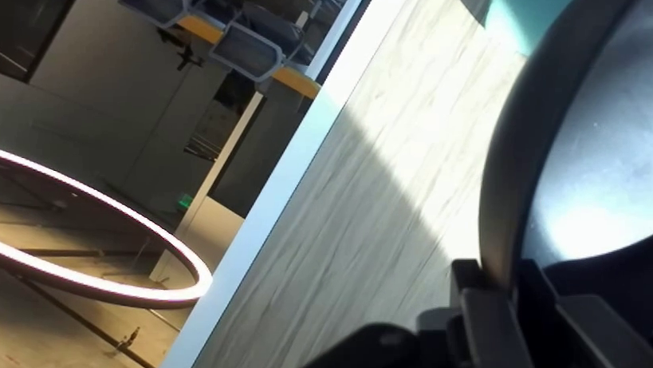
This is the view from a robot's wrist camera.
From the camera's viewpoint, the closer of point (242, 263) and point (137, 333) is point (242, 263).
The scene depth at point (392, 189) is 193 cm.
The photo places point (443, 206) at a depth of 187 cm.
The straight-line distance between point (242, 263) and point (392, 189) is 57 cm.
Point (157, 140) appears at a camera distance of 659 cm.
